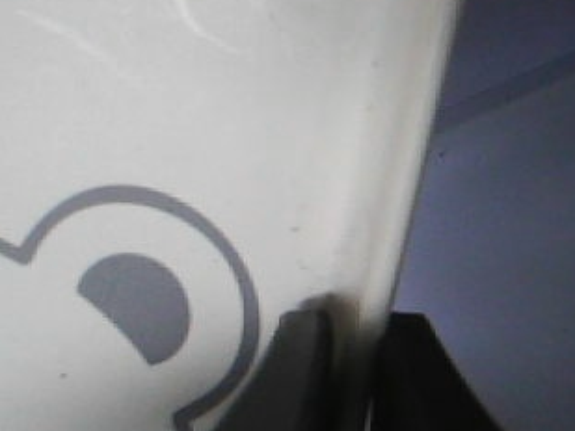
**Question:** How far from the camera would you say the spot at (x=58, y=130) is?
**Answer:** 13.7 centimetres

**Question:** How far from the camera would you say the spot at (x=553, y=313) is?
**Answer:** 103.3 centimetres

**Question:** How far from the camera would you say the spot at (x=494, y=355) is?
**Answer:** 103.1 centimetres

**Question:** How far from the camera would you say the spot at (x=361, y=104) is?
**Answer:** 12.7 centimetres

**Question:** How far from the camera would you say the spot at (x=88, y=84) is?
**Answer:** 13.5 centimetres

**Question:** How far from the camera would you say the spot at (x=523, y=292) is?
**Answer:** 103.1 centimetres

